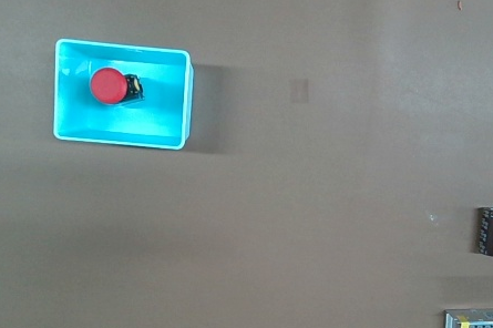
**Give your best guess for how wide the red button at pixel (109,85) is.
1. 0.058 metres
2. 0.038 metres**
2

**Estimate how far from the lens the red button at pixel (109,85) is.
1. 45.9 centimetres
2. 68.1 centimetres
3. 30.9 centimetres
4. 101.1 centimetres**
1

